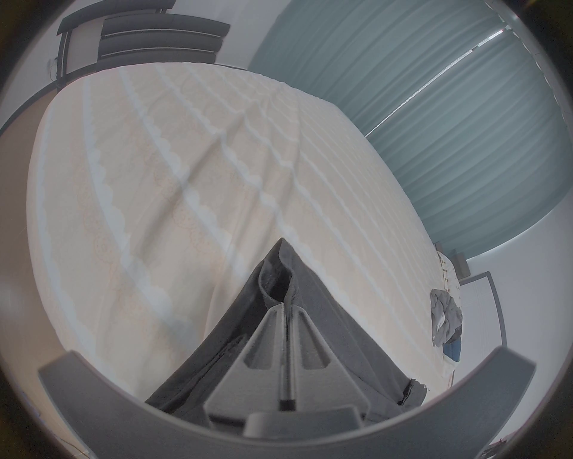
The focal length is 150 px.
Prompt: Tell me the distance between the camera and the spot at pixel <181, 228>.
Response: 12.2 centimetres from the camera.

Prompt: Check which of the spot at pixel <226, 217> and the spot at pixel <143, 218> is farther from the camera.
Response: The spot at pixel <226, 217> is the farther one.

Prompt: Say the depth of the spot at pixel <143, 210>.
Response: Roughly 10.5 centimetres from the viewpoint.

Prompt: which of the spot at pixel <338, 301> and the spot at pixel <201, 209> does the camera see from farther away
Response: Probably the spot at pixel <338, 301>.

